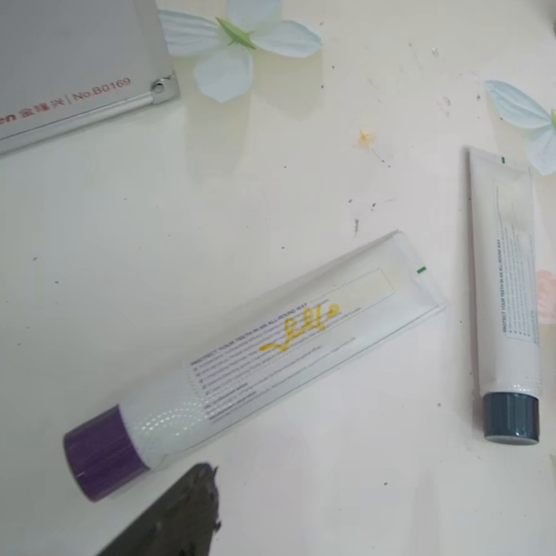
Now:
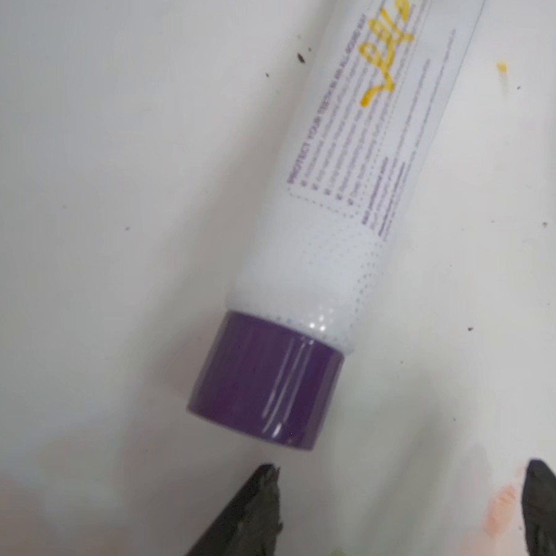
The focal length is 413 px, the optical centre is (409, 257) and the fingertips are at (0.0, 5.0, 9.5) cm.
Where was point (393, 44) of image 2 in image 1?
[307, 327]
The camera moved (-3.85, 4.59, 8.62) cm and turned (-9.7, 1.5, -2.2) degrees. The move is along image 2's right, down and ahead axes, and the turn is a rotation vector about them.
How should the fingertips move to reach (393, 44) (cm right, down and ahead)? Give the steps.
Match in image 1: (307, 327)
Lens distortion: small, but non-square pixels can throw off triangulation
Depth: about 11.2 cm
Right of the camera: about -0.5 cm
Down from the camera: about -5.4 cm
Offset = (right, down, depth) - fingertips = (-0.5, -5.4, 11.2) - (0.0, 5.0, 9.5) = (-0.5, -10.4, 1.7) cm
Between the fingers? no
